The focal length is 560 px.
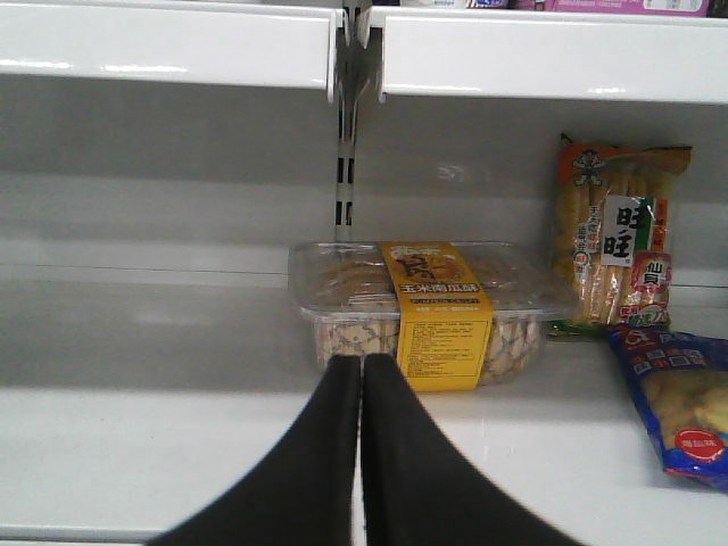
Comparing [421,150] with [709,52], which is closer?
[709,52]

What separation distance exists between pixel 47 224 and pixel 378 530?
26.26 inches

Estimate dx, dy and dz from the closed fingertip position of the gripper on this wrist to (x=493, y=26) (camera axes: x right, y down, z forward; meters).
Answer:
(0.048, -0.115, 0.090)

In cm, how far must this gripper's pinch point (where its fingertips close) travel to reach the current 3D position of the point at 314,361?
41.4

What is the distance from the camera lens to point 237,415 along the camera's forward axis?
44.9 cm

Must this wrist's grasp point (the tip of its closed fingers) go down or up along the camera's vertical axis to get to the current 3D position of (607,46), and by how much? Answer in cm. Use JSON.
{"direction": "up", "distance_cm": 10.8}

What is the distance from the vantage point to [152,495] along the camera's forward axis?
0.372 meters

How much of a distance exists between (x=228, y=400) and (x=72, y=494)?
128mm

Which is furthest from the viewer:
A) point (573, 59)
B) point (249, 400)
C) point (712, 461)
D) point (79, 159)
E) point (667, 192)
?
point (79, 159)

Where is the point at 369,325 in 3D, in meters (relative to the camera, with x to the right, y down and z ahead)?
(0.005, 0.057, 0.439)

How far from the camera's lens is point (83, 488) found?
0.376m

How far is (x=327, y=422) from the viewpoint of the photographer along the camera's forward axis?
0.087 metres

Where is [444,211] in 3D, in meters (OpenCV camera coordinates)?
(0.092, -0.048, 0.629)

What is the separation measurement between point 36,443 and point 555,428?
1.284ft

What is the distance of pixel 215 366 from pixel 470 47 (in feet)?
1.276

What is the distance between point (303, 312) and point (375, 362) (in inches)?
12.96

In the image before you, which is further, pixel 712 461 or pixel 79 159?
pixel 79 159

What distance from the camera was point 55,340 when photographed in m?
0.541

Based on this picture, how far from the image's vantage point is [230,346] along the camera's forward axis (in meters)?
0.541

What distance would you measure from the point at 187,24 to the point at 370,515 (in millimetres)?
204

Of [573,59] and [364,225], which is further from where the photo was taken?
[364,225]

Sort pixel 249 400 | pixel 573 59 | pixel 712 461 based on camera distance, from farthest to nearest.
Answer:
pixel 249 400 → pixel 712 461 → pixel 573 59

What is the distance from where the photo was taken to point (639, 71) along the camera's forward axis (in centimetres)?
21.3

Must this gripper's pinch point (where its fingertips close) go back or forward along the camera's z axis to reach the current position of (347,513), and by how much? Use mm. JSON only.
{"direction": "back", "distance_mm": 55}

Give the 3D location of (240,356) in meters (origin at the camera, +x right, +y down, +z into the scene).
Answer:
(-0.114, 0.097, 0.526)

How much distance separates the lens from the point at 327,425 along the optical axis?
86 mm

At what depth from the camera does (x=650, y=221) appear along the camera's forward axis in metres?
0.557
